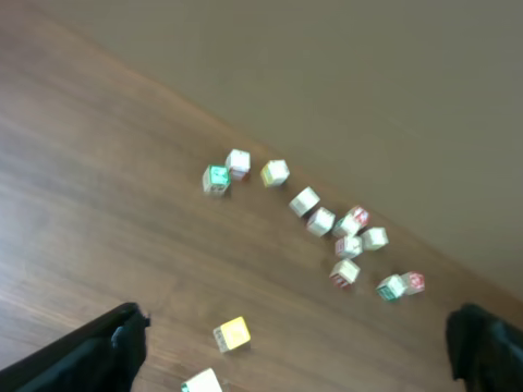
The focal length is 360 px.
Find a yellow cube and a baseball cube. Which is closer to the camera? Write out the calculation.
Yellow cube: pixel (231, 333), depth ≈ 42.2 cm
Baseball cube: pixel (344, 271), depth ≈ 55.7 cm
Depths: 42.2 < 55.7
Closer to the camera: yellow cube
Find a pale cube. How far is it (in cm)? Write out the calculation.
Pixel: (301, 205)
Opposite edges: (295, 212), (314, 192)
Apparent size = √((314 − 295)² + (212 − 192)²) = 28 px
True size ≈ 4.6 cm
Distance = focal length × true size ÷ apparent size = 360 × 4.6 ÷ 28 = 59.1 cm
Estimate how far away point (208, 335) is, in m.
0.44
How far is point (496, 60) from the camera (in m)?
0.43
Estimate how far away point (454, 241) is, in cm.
72.1
